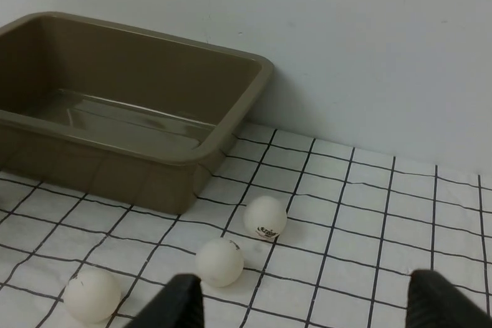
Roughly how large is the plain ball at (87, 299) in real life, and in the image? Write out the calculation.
Actual size ≈ 4.1 cm
Edge pixels: (72, 315), (112, 275)
Size in the image = √((112 − 72)² + (315 − 275)²) = 57 px
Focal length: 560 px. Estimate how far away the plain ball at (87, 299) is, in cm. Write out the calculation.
Depth = focal length × actual size ÷ size in the image = 560 × 4.1 ÷ 57 = 40.3 cm
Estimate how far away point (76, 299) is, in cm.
42.6
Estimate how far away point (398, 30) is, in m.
0.59
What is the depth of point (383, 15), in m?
0.59
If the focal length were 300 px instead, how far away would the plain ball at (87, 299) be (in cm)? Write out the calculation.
Depth = focal length × actual size ÷ size in the image = 300 × 4.1 ÷ 57 = 21.6 cm
